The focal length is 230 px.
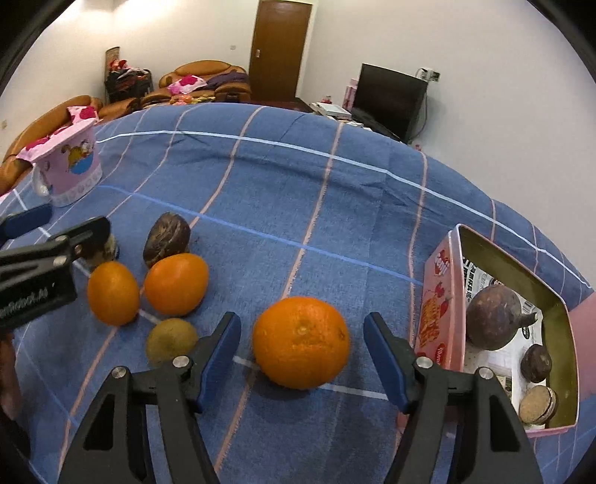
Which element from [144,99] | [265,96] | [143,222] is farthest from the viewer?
[265,96]

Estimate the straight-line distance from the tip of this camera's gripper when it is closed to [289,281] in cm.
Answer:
2.9

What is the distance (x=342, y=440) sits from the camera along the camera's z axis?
0.088 m

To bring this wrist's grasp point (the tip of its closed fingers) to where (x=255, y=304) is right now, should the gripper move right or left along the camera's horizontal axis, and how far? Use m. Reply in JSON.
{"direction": "left", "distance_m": 0.028}

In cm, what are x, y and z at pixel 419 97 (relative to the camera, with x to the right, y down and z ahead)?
(69.9, -92.7, 95.9)

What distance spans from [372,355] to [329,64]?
3.357m

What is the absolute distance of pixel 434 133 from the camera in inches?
42.44

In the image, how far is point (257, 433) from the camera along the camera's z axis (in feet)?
0.282

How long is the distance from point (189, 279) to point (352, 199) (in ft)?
0.464

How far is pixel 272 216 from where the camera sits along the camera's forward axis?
0.600 ft

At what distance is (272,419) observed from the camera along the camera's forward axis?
92mm

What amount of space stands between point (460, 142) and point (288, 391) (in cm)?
138.9

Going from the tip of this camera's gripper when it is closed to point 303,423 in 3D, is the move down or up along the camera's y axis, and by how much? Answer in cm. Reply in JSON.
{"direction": "down", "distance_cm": 4.8}

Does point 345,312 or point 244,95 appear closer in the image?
point 345,312

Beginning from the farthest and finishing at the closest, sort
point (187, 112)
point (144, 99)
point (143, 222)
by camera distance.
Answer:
point (144, 99) > point (187, 112) > point (143, 222)

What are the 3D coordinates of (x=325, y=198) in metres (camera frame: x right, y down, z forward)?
(0.022, -0.049, 0.190)

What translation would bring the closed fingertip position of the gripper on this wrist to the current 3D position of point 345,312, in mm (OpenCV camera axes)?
(27, -1, 11)

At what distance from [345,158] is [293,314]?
150 millimetres

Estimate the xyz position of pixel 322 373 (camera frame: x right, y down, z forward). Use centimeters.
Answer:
(1.0, 5.1, 9.1)

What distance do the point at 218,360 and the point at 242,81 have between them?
355.9 cm

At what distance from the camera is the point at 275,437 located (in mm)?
86

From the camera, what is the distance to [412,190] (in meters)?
0.183

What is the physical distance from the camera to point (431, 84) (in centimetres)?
96.4

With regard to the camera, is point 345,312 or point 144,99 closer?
point 345,312

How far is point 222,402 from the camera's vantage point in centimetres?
9.4

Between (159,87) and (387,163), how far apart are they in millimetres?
4261

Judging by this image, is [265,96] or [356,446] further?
[265,96]
